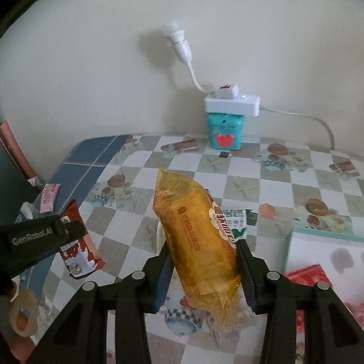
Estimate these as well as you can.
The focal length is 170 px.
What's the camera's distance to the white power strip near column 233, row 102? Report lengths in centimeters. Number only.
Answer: 30.3
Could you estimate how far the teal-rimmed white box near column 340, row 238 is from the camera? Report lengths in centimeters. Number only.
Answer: 21.1
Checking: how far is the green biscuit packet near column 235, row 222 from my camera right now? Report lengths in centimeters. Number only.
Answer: 25.0
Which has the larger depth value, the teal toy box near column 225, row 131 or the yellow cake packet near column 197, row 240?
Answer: teal toy box
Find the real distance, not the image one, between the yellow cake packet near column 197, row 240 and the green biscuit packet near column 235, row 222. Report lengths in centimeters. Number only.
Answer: 15.9
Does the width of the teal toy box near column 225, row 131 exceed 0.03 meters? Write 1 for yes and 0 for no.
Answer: 1
